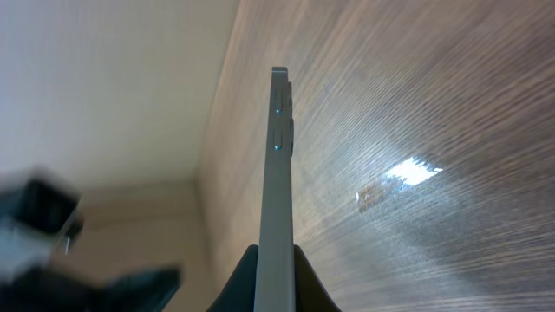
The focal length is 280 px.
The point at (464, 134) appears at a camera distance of 6.5 inches.
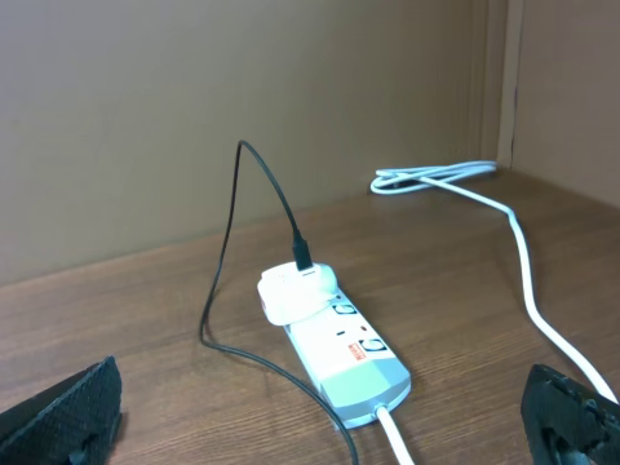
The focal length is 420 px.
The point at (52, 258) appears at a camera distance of 22.7 inches.
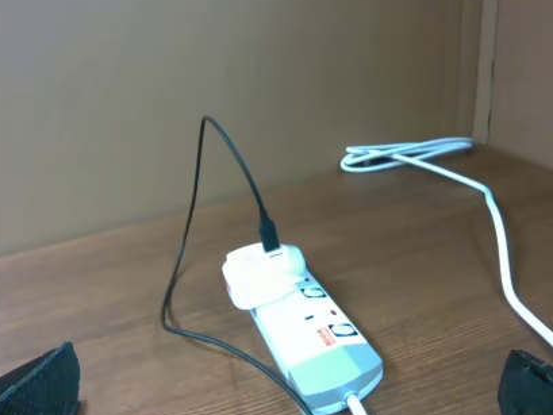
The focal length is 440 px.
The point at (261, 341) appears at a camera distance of 14.4 inches.
